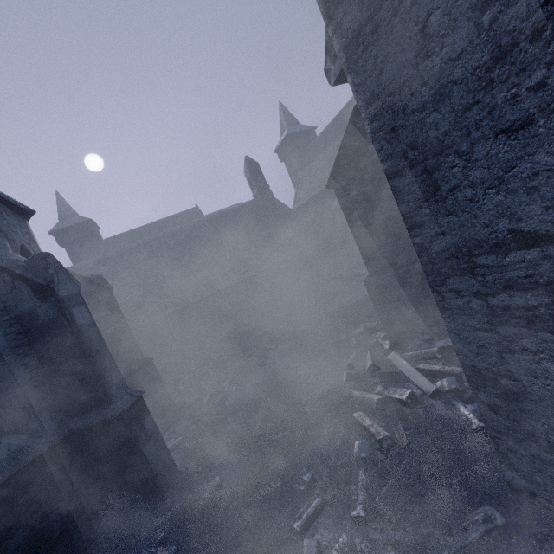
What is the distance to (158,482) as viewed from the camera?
5332mm

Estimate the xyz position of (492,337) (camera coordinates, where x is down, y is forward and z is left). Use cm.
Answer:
(60, 277, -215)

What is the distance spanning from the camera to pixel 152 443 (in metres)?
5.57

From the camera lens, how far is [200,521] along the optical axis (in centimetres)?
445

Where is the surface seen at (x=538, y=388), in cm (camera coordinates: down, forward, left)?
(103, 257, -243)

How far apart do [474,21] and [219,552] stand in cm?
633

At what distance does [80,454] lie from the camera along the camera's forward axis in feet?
17.1

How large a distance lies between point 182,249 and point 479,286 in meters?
21.9

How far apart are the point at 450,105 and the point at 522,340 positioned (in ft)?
7.06

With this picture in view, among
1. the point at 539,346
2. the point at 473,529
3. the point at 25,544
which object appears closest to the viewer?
the point at 539,346

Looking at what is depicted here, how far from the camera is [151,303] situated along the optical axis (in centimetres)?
1838

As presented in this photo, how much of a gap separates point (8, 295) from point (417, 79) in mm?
7006

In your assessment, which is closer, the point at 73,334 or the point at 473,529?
the point at 473,529

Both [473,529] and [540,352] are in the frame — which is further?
[473,529]

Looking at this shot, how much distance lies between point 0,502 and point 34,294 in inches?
127

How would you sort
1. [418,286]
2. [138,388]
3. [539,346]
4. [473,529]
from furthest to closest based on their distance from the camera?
[138,388], [418,286], [473,529], [539,346]

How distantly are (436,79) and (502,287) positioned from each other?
6.10 ft

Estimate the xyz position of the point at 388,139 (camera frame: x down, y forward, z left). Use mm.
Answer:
(-1408, 2842, -1141)

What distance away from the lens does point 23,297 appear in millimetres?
5055

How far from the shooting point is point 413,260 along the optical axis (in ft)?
21.1

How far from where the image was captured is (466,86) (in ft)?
6.84

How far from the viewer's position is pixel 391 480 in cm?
375

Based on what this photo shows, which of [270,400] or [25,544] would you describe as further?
[270,400]
